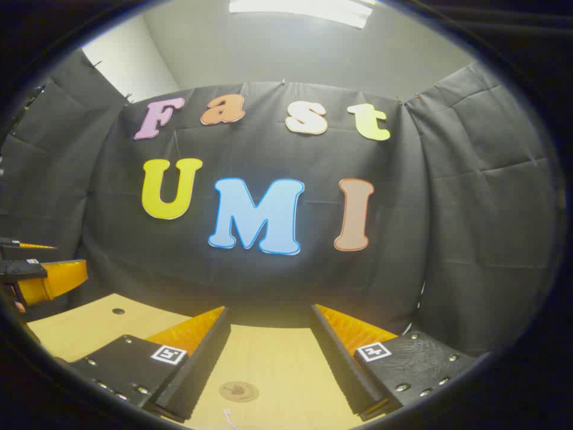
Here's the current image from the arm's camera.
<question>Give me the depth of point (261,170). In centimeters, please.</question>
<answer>~70.3 centimeters</answer>
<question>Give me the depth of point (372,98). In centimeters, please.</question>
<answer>~80.7 centimeters</answer>
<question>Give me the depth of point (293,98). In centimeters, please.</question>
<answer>~77.3 centimeters</answer>
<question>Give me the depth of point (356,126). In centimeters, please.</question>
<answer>~75.7 centimeters</answer>
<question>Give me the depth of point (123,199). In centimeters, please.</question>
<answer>~63.9 centimeters</answer>
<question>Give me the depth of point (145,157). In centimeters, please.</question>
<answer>~67.8 centimeters</answer>
